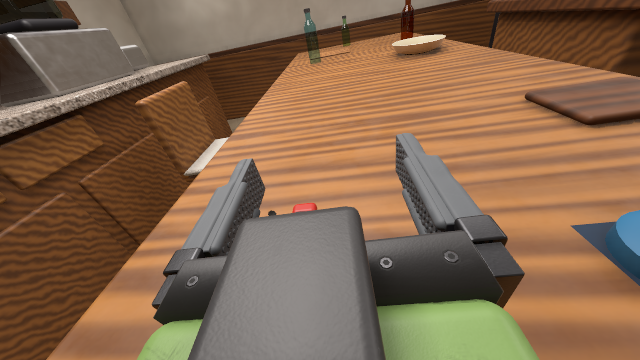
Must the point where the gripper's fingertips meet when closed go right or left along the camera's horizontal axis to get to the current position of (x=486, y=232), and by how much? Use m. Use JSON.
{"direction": "right", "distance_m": 0.052}

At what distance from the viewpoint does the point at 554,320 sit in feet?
0.629

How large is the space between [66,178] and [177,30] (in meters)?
2.851

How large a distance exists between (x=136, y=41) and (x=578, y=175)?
4255 millimetres

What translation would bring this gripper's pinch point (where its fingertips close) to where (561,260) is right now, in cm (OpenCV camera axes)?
(24.0, 9.2, 7.2)

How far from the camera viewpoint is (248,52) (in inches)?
117.76

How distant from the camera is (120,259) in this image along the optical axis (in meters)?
1.215

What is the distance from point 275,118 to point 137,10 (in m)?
3.601

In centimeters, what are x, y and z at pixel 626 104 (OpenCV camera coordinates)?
(54.4, -13.4, 40.4)

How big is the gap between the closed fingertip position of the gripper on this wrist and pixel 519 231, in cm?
26.1

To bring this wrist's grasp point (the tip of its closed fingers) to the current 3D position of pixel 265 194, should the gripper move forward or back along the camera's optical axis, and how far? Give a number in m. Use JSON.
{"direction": "forward", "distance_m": 0.256}

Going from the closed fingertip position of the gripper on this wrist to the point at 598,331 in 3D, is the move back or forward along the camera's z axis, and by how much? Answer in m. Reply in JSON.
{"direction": "forward", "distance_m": 0.023}

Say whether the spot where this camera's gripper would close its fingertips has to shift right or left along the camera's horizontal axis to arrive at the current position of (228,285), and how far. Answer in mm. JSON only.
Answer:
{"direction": "left", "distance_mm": 21}

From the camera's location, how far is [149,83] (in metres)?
1.576

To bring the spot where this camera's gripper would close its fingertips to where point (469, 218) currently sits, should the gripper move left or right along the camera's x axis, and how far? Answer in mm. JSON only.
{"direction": "right", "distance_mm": 50}

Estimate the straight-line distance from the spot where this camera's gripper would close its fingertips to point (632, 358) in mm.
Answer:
265

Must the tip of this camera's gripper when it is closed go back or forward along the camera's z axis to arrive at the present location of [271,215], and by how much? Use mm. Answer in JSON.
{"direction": "back", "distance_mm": 96}

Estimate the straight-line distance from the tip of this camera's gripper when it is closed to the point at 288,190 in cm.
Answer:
26.2

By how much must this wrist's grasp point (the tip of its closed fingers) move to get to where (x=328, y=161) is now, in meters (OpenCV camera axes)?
(0.014, -0.027, 0.310)

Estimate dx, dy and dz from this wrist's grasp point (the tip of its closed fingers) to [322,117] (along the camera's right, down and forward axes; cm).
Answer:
(0.4, -17.5, 52.2)
